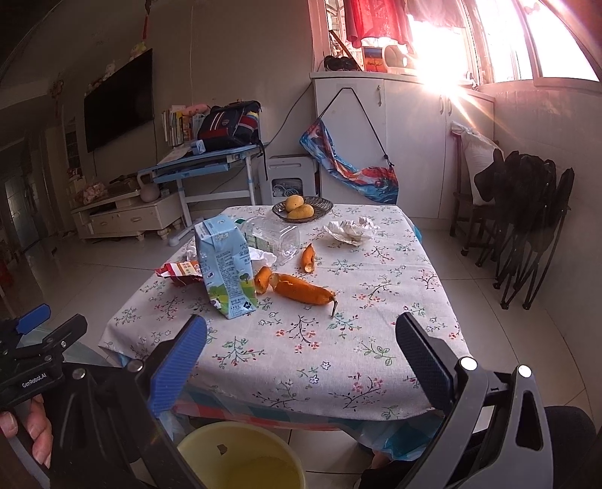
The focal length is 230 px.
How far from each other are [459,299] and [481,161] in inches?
30.05

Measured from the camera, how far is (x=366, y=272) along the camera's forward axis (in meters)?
0.343

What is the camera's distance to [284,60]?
1.156 metres

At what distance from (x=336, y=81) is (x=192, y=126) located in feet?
3.393

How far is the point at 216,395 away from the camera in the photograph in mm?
252

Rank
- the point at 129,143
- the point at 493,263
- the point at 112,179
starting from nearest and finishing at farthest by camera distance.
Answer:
the point at 493,263
the point at 129,143
the point at 112,179

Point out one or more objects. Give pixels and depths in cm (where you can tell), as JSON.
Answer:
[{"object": "red snack wrapper", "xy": [178, 271], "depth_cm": 28.6}, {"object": "blue milk carton", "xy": [225, 271], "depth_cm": 25.2}, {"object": "fruit plate", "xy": [320, 208], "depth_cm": 56.2}, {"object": "empty clear bottle", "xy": [273, 236]}, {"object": "yellow bucket", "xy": [241, 459]}]

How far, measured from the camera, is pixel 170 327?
25.9 cm

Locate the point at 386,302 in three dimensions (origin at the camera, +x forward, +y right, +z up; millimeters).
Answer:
(279, 109, -65)

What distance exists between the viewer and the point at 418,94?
978mm

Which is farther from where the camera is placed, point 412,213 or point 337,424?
point 412,213

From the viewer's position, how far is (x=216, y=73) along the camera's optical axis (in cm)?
122.8

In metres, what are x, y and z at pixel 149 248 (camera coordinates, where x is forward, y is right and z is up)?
(1.482, -1.150, 0.032)

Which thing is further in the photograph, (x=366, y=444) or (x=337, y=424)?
(x=337, y=424)

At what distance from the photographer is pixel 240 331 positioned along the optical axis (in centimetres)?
25.7

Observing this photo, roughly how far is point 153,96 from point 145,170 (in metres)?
0.851

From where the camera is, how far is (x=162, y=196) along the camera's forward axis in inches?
60.14

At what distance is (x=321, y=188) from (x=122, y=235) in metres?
1.744
